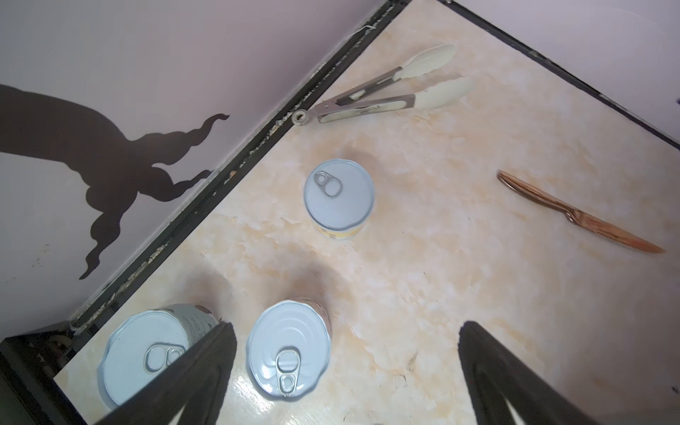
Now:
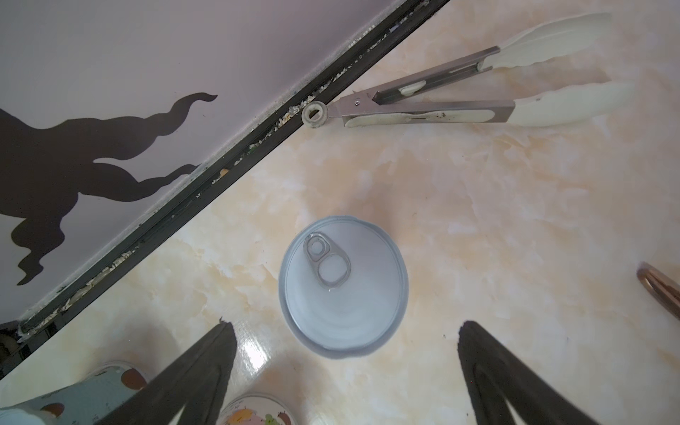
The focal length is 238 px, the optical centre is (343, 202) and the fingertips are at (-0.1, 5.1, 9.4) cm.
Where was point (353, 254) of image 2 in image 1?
[342, 178]
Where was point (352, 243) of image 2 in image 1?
[340, 173]
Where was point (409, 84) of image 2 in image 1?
[355, 92]
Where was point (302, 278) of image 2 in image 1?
[317, 196]
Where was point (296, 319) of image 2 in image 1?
[318, 219]
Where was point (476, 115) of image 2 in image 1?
[396, 105]
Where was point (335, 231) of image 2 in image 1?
[329, 168]
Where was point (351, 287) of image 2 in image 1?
[344, 195]
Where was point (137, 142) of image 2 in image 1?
[179, 151]
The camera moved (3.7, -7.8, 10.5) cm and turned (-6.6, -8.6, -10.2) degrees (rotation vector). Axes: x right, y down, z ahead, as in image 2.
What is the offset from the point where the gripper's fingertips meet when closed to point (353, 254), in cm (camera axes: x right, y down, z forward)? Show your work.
Same point in image 1: (342, 178)
Lens distortion: small
With the camera's turn undone = (342, 178) rotated by (6.6, 8.6, 10.2) degrees = (385, 153)
Shift in y = 153 - 254 = -101 px
Pixels from centre = 153 - 202 = -49 px
Depth = (focal length * move down - pixels from centre * move ahead) / shift = (238 * (-7.8) - (-49) * 10.5) / (-101) = (-1856.4 - (-514.5)) / (-101) = -1341.9 / (-101) = 13.3 cm
Right of the camera ≈ 0.5 cm
Down from the camera ≈ 2.7 cm
Offset = (right, down, depth) - fingertips = (0.5, 2.7, 13.3) - (-0.1, 5.1, 9.4) = (0.6, -2.4, 3.9) cm
Between the fingers? no
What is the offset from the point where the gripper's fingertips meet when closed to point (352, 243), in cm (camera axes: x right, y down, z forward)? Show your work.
Same point in image 1: (340, 173)
Lens distortion: small
With the camera's turn undone = (340, 173) rotated by (6.6, 8.6, 10.2) degrees = (384, 147)
Shift in y = 147 - 243 = -96 px
Pixels from centre = 147 - 202 = -55 px
Depth = (focal length * move down - pixels from centre * move ahead) / shift = (238 * (-7.8) - (-55) * 10.5) / (-96) = (-1856.4 - (-577.5)) / (-96) = -1278.9 / (-96) = 13.3 cm
Right of the camera = (x - centre x) * depth / focal length = (352 - 343) * 13.3 / 238 = 0.5 cm
Down from the camera = (y - centre y) * depth / focal length = (243 - 202) * 13.3 / 238 = 2.3 cm
Offset = (right, down, depth) - fingertips = (0.5, 2.3, 13.3) - (-0.1, 5.1, 9.4) = (0.6, -2.8, 3.9) cm
Between the fingers? no
